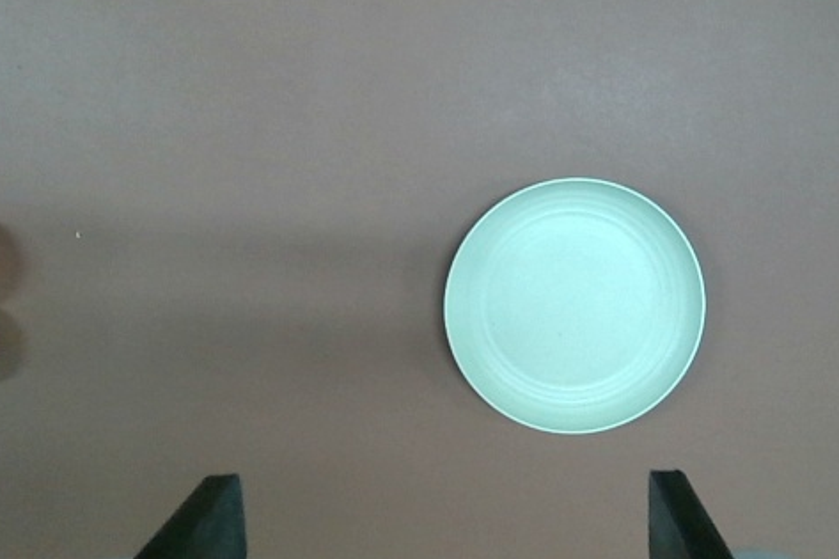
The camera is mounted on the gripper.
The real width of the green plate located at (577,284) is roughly 225 millimeters.
